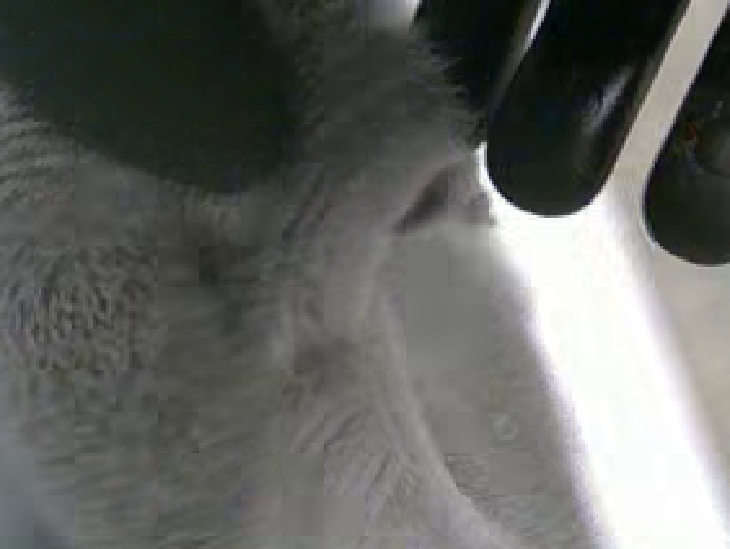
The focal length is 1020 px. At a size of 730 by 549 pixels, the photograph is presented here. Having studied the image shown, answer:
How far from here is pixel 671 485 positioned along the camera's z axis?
1.847ft

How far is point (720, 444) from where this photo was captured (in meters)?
0.66

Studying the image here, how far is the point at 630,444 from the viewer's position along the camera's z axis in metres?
0.53

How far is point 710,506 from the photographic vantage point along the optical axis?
2.014 feet

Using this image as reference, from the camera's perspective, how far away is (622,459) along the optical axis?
1.662 feet

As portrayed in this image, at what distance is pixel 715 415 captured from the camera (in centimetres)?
66.7
